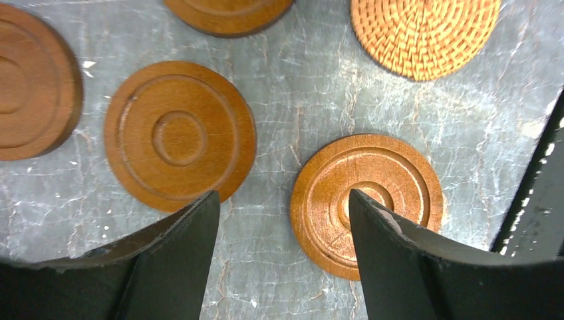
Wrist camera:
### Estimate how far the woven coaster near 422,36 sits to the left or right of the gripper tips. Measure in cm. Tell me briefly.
That's 9.5 centimetres right.

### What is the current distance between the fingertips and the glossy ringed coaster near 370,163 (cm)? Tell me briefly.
That's about 8.5 centimetres.

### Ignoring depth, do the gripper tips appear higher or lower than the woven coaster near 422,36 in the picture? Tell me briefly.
In the picture, the gripper tips appear lower than the woven coaster near 422,36.

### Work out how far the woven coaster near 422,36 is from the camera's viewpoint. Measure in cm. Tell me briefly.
Roughly 19.4 centimetres.

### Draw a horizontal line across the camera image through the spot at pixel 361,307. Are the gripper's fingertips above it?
Yes.

